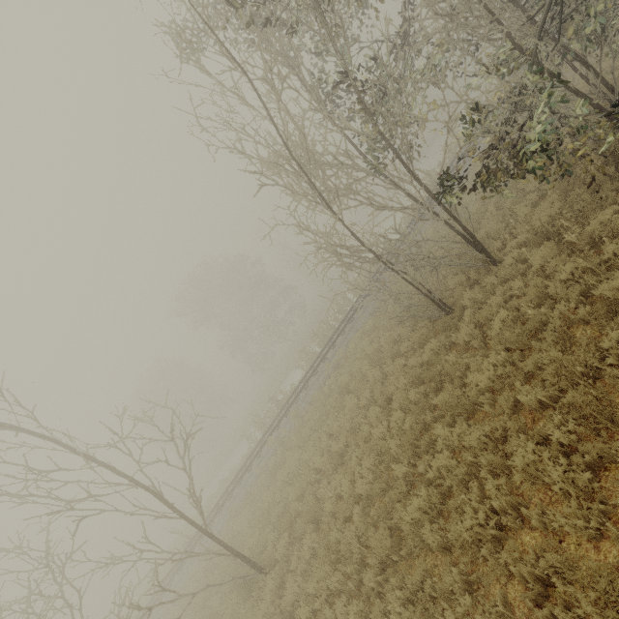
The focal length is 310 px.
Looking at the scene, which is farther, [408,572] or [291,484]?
[291,484]

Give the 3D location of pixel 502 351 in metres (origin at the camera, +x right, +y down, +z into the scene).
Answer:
(4.00, 0.87, 6.41)

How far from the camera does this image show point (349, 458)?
378 inches

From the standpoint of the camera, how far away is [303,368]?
25.2m

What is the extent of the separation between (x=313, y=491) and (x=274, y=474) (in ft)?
20.0

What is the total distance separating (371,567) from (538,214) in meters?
9.30

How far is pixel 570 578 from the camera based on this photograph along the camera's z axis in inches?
141

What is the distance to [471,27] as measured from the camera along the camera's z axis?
23.3 ft

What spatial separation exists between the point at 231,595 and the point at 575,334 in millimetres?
12683

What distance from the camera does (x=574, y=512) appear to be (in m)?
3.76

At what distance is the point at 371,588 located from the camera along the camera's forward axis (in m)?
5.88

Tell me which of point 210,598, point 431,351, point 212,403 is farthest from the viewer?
point 212,403

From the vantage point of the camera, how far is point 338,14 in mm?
6469

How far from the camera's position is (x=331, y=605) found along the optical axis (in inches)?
270

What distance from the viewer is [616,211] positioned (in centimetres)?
627

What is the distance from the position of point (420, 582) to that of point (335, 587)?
2.52m

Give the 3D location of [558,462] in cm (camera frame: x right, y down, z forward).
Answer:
(350, 216, 435)

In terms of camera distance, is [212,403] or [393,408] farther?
[212,403]

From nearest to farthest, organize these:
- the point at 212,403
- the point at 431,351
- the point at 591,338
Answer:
the point at 591,338 → the point at 431,351 → the point at 212,403

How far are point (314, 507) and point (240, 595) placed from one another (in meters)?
4.50
